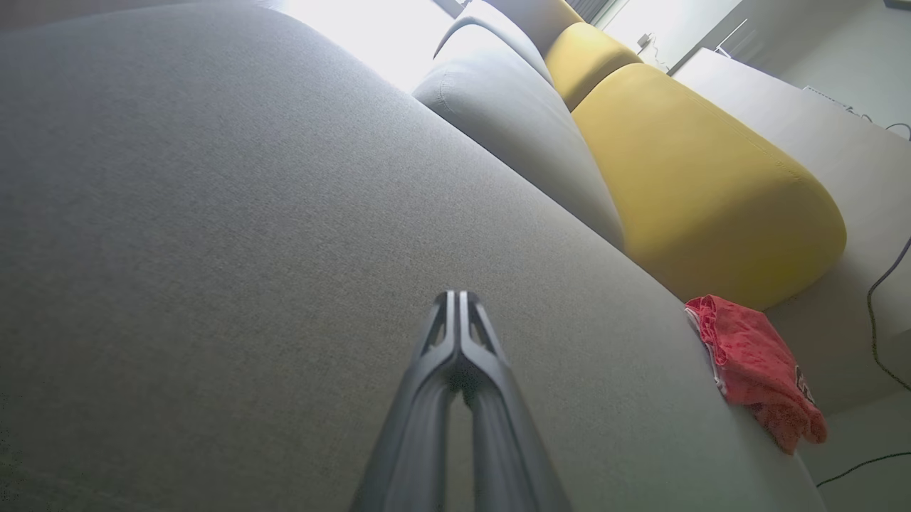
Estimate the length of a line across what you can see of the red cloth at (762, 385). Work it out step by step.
Real span: about 22.9 cm
Edges: (720, 298), (794, 448)
Span in the image = sqrt((794 - 720)^2 + (448 - 298)^2) = 167 px
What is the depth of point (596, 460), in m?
0.246
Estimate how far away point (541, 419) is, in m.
0.237
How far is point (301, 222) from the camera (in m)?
0.208
